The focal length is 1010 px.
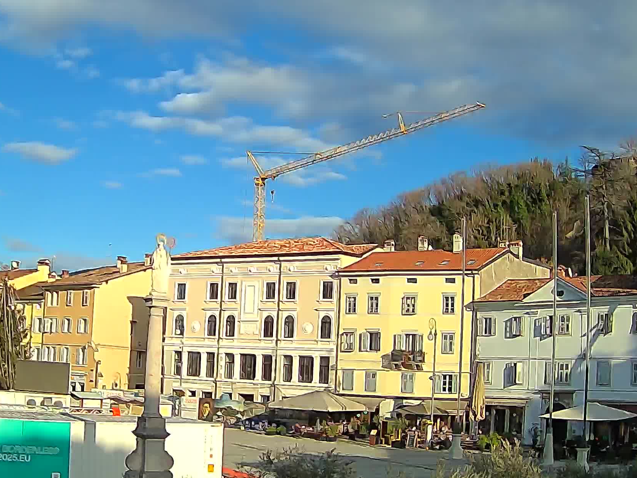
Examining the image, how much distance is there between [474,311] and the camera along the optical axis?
202 ft

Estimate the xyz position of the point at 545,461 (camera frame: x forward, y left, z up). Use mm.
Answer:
(42266, -9191, -9084)

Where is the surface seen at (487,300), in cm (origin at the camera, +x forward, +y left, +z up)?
(6086, -984, -367)

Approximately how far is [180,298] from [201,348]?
404 cm

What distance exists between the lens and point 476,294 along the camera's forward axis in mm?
62368

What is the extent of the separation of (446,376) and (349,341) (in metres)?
6.85

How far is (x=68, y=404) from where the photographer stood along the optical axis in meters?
43.7

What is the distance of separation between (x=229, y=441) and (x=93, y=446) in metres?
21.3

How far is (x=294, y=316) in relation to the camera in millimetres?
67695

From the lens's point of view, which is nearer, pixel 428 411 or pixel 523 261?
pixel 428 411

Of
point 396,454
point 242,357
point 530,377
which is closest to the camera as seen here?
point 396,454

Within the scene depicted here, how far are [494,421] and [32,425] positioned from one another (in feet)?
114

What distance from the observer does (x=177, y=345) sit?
72.3 metres

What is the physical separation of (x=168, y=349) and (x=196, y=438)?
4151 cm

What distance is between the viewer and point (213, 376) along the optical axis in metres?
70.5

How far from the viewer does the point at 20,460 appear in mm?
31062

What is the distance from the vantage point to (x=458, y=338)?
61834 millimetres

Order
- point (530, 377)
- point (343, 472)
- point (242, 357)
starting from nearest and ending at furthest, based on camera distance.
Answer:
point (343, 472) < point (530, 377) < point (242, 357)

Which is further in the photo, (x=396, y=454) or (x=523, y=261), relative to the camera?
(x=523, y=261)

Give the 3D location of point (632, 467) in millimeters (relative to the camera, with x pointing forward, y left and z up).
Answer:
(24659, -7349, -5403)

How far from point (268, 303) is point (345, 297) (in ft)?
19.5

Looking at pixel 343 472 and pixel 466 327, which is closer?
pixel 343 472

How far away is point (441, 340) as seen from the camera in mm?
62267
